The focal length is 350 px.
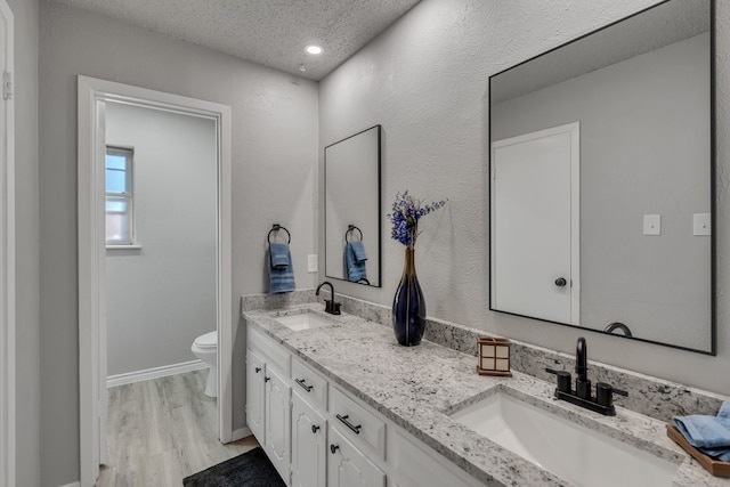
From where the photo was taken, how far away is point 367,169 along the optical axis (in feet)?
7.04

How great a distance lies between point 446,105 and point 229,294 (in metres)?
1.72

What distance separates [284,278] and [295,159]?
87 centimetres

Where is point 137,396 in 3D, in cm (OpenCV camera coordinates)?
(-190, 128, 295)

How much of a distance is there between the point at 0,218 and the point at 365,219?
159cm

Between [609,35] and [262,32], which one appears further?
[262,32]

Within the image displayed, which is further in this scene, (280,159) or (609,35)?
(280,159)

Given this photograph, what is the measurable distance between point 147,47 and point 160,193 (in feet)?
5.19

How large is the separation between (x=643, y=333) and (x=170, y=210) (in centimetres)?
359

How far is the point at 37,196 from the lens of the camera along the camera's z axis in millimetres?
1729

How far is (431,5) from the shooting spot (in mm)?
1707

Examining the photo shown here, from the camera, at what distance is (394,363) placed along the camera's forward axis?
54.8 inches

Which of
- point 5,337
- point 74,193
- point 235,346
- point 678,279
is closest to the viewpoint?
point 678,279

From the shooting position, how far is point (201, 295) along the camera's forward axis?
11.6 feet

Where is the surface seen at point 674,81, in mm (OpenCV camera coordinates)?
(854, -447, 973)

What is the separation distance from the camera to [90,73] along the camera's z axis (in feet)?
6.18

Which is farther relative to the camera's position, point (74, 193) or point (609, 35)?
point (74, 193)

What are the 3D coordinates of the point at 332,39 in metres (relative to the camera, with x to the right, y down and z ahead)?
(-0.19, -1.22, 2.11)

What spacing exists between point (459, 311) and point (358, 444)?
2.30 ft

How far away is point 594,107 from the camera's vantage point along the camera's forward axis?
1.13m

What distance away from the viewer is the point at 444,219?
1661mm

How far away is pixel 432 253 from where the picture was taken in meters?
1.72

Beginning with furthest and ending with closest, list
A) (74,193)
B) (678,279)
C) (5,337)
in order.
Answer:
(74,193)
(5,337)
(678,279)
